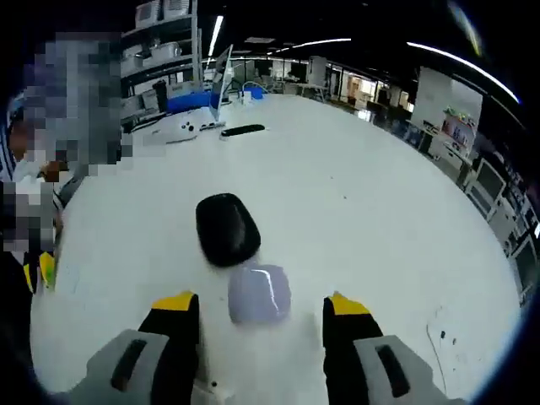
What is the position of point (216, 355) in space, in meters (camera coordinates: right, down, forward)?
(-0.037, 0.111, 0.103)

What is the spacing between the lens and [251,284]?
0.132 meters

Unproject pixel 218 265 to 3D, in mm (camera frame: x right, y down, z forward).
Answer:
(-42, 49, 162)

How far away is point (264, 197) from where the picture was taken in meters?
0.239

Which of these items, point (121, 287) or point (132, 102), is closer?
point (121, 287)

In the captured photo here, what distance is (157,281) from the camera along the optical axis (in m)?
0.146

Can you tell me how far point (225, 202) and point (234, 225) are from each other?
3.4cm

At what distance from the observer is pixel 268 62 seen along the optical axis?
399.5 centimetres

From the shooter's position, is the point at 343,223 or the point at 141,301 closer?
the point at 141,301

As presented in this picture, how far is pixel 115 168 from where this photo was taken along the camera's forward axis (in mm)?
327

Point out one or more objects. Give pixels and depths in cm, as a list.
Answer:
- black oval case (226,228): 16.6 cm
- white table (372,211): 22.4 cm
- pale lilac earbud case (259,293): 12.8 cm

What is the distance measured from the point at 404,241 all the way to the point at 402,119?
14.939 feet

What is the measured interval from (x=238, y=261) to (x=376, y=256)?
153 mm

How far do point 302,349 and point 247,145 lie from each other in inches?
14.55

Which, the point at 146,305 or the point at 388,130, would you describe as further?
the point at 388,130

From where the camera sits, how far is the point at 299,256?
0.570 feet

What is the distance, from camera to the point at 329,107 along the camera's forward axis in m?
0.856

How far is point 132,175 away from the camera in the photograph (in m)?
0.291
